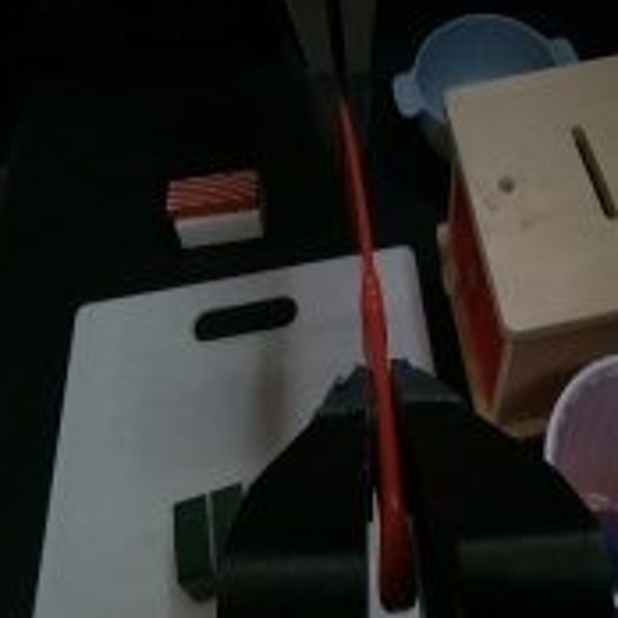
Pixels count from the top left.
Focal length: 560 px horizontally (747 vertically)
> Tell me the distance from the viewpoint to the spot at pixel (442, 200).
Around 0.460 meters
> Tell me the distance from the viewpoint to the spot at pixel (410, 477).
Around 0.103 meters
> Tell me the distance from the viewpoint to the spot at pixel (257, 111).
Around 0.537 meters
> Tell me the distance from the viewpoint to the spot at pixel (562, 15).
Around 0.553 meters
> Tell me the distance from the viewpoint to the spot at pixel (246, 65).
Around 0.570 meters
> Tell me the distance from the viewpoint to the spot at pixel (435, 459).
Around 0.091 meters
